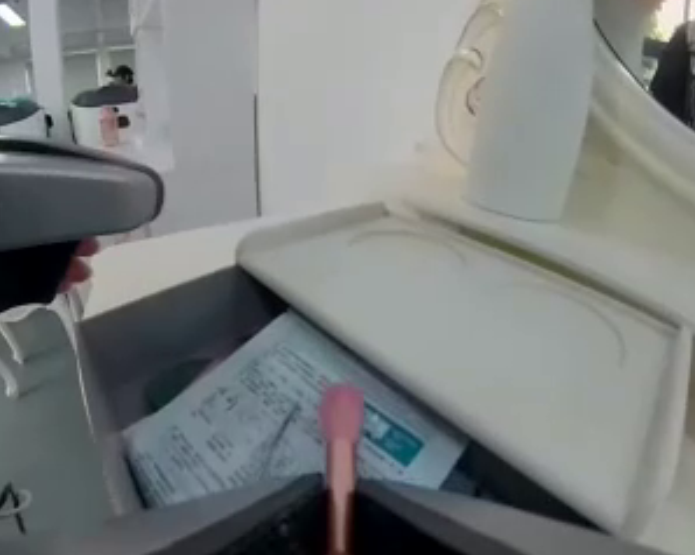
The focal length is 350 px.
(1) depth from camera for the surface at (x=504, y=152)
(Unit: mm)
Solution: 263 mm
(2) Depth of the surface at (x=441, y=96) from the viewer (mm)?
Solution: 400 mm
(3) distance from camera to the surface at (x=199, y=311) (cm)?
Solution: 21.6 cm
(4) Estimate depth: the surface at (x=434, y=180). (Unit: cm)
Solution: 37.6 cm
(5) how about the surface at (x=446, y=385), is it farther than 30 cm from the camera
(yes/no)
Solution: no
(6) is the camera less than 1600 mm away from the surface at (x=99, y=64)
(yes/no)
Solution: no
